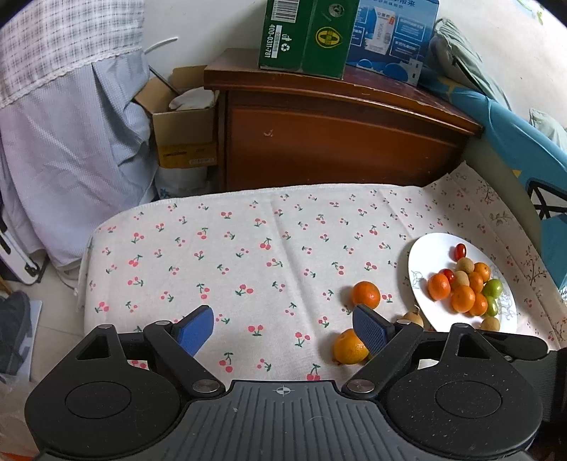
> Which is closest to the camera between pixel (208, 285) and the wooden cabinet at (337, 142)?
pixel (208, 285)
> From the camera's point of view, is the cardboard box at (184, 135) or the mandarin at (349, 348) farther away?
cardboard box
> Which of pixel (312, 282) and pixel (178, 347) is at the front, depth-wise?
pixel (178, 347)
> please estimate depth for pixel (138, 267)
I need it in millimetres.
262
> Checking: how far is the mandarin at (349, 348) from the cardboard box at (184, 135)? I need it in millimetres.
477
